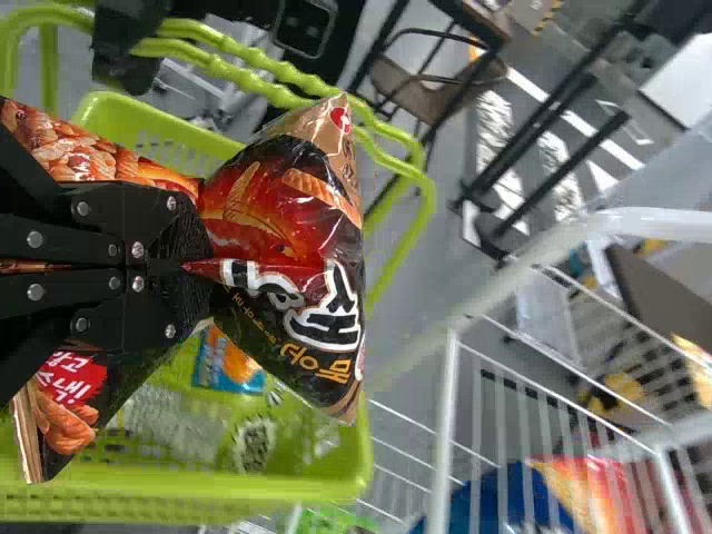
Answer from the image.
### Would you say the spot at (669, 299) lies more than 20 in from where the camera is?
yes

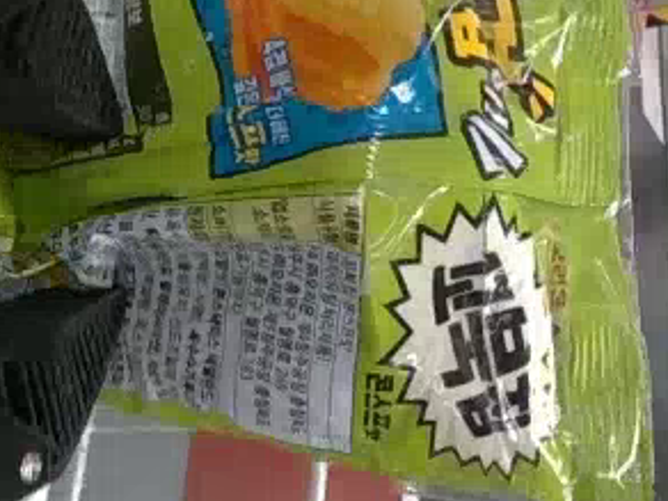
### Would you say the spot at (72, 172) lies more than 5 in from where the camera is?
yes

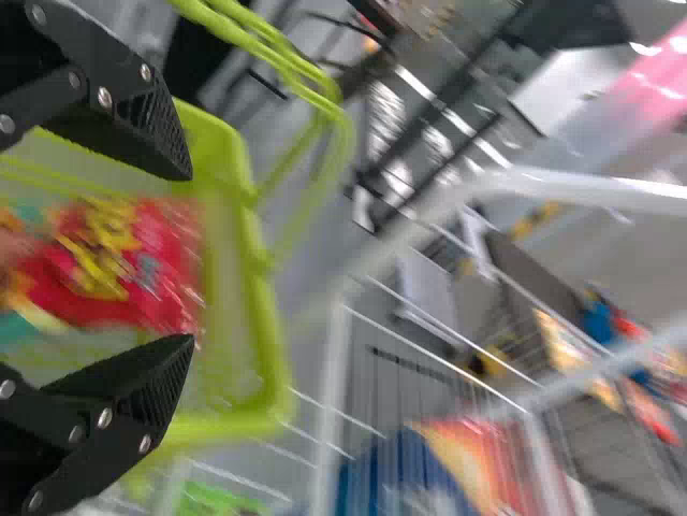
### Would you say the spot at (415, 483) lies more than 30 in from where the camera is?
no

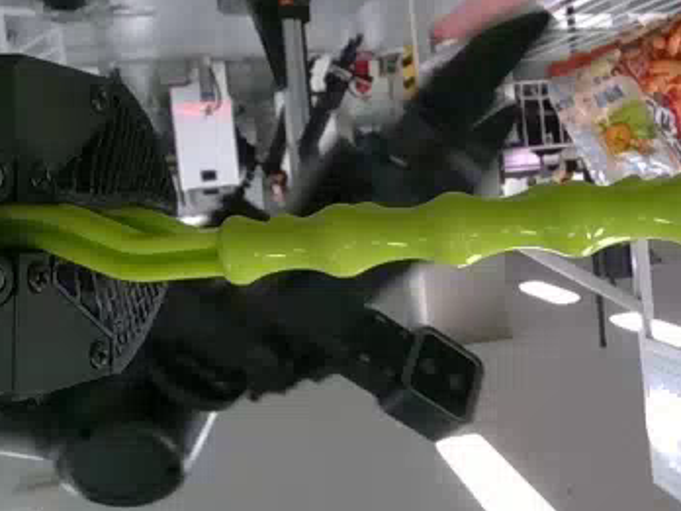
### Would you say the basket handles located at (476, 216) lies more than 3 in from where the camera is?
yes

